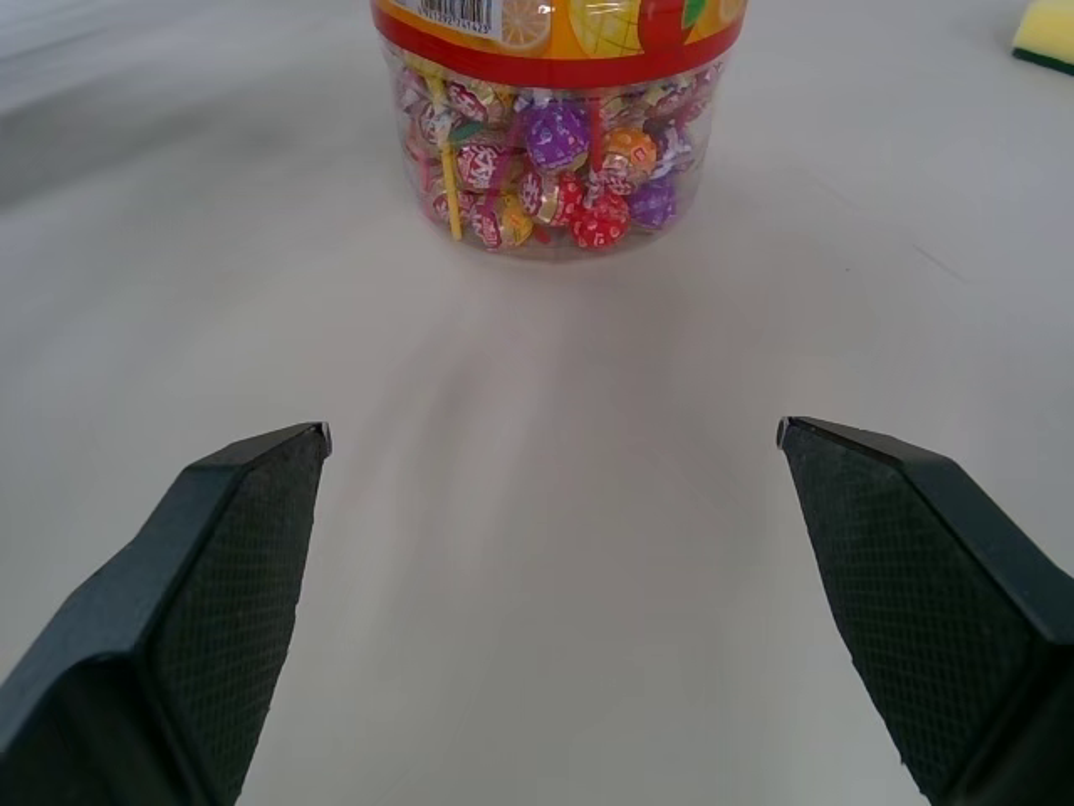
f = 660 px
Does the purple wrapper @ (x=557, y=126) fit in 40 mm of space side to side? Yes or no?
Yes
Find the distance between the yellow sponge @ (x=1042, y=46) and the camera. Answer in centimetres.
~39.4 cm
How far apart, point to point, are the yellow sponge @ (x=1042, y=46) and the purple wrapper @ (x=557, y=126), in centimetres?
~36.0 cm
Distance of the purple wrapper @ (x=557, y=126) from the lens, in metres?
~0.236 m
